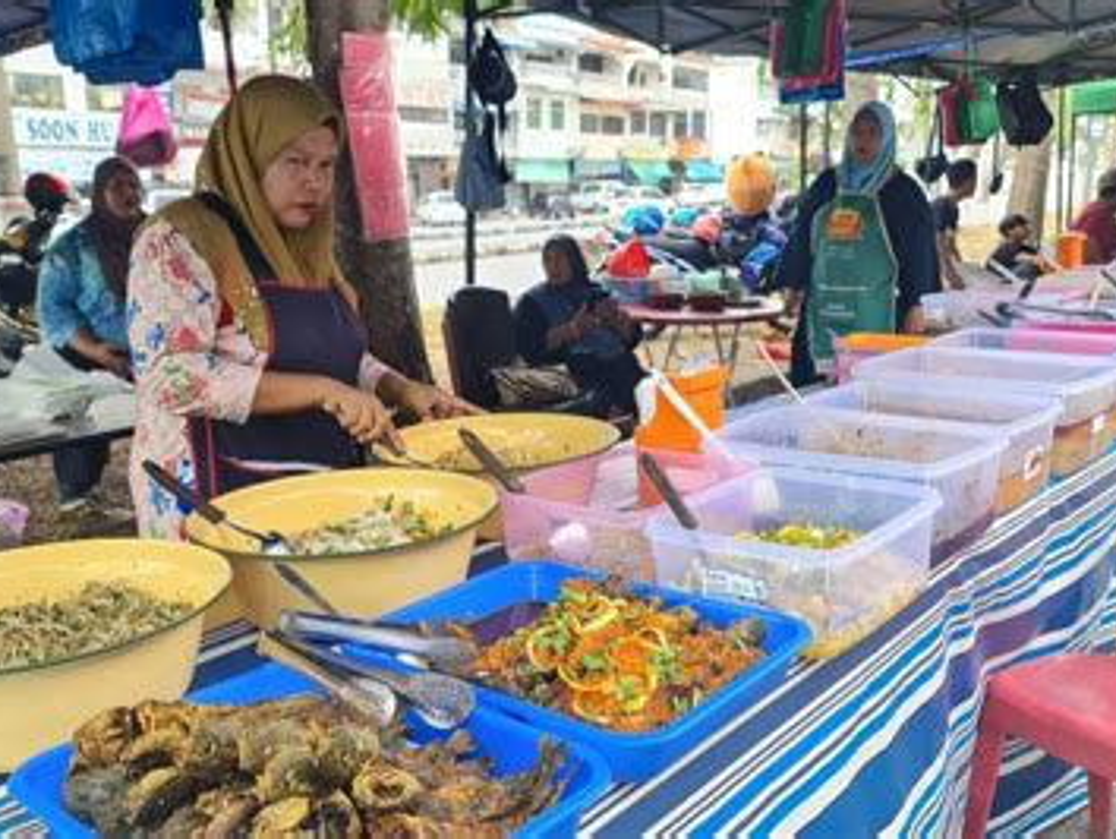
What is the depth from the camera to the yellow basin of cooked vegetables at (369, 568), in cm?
122.9
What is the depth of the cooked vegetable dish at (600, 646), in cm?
101.4
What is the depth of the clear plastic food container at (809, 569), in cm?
124.6
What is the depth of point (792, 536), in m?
1.296
